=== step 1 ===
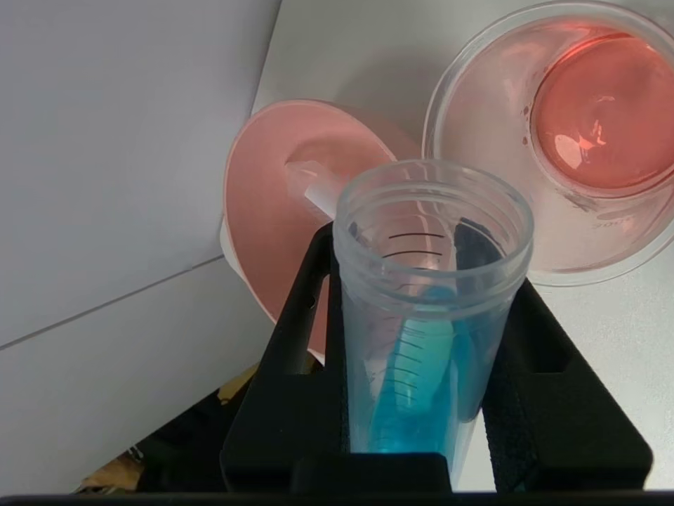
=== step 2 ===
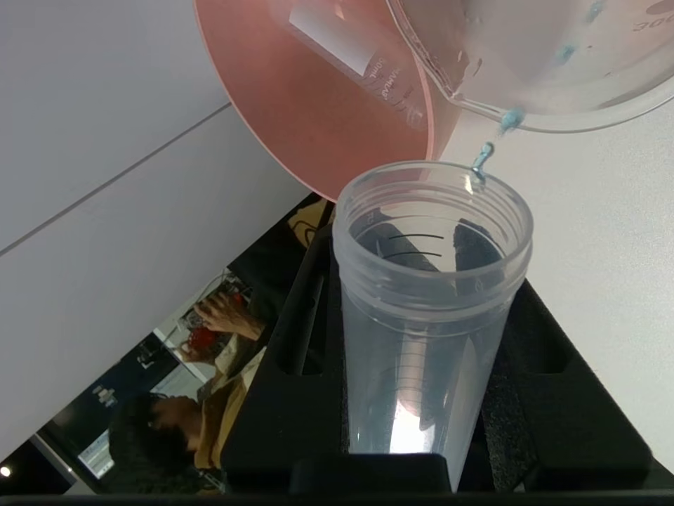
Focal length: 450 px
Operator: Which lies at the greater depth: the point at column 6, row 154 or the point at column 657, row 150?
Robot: the point at column 6, row 154
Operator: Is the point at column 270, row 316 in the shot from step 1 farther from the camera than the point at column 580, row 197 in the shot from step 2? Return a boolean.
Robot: true
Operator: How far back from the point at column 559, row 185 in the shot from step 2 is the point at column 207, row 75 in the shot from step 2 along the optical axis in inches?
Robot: about 5.3 inches
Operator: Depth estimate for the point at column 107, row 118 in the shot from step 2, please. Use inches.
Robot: about 12.8 inches
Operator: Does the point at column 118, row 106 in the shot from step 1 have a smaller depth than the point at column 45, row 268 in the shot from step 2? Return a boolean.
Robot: true
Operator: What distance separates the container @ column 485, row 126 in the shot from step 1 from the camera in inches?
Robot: about 9.4 inches
